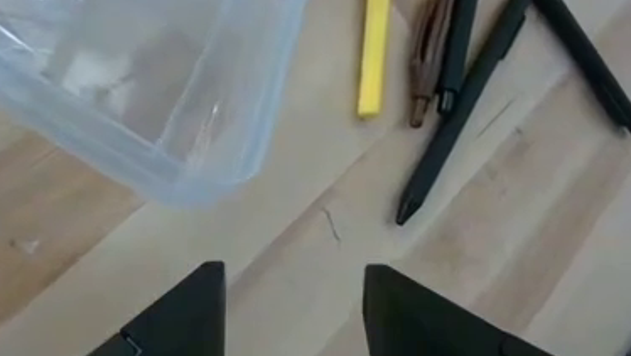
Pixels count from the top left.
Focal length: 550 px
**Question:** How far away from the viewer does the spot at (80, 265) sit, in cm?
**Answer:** 18 cm

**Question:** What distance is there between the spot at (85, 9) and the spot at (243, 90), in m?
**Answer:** 0.06 m

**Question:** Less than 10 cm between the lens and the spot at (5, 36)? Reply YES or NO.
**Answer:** NO

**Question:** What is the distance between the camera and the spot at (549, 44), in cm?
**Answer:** 30 cm

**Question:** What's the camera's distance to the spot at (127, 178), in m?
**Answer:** 0.19 m

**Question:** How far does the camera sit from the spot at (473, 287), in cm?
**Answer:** 26 cm

